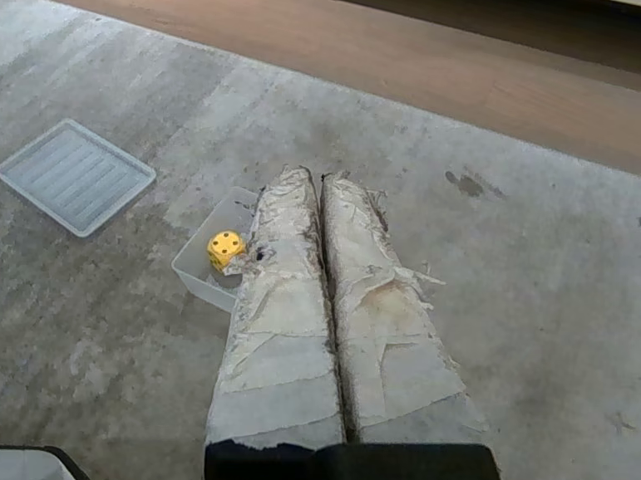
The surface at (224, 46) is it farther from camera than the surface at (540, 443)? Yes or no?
Yes.
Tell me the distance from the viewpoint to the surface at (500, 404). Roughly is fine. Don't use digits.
Seventy-three centimetres.
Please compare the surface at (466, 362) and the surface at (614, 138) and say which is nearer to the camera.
The surface at (466, 362).
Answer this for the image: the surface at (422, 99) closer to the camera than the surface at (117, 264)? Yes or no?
No.
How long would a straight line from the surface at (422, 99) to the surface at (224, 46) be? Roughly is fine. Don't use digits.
Forty-seven centimetres.
